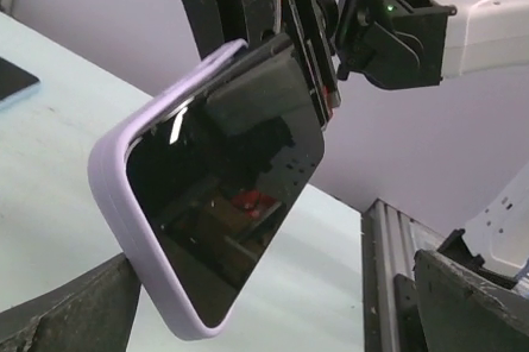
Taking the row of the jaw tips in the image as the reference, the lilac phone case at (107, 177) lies above it.
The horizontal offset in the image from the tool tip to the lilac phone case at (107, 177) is 4 cm to the left.
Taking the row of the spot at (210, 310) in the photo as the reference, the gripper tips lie above it.
